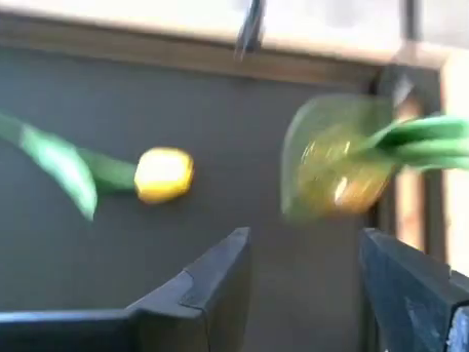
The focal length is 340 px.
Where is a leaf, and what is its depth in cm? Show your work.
Position in the image: (51, 152)
Edges: (53, 177), (77, 154)
Size in the image = sqrt((77 - 53)^2 + (177 - 154)^2) = 33 px
Physical size ≈ 2.9 cm
Depth = focal length * physical size / size in the image = 340 * 2.9 / 33 = 29.9 cm
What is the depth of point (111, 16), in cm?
33.8
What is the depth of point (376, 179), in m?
0.28
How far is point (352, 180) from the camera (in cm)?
26.9
